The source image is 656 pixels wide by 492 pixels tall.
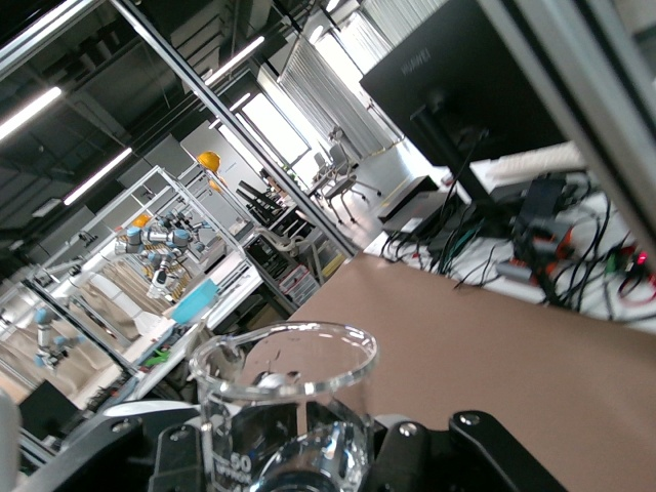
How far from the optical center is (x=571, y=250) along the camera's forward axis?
66.3 cm

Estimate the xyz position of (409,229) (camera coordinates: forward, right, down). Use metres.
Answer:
(1.147, 0.228, -0.054)

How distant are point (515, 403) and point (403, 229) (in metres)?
0.710

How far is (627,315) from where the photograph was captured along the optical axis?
1.650 feet

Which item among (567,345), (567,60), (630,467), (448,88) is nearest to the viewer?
(567,60)

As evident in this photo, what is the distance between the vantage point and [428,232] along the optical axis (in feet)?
3.587

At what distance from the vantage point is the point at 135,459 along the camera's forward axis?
3.93 inches

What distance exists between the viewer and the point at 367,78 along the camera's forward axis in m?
0.954

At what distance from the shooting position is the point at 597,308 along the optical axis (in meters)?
0.546

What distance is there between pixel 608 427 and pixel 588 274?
10.08 inches

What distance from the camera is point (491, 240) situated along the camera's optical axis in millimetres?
879

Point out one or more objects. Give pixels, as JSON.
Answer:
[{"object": "beaker", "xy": [282, 410]}]

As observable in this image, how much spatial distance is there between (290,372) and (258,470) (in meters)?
0.047

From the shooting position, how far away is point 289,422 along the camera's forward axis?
96mm

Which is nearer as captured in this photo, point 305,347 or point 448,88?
point 305,347

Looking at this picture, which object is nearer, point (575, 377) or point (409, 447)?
point (409, 447)

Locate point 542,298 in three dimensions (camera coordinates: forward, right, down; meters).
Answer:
(0.633, 0.341, 0.082)

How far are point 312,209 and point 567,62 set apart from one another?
3.846ft
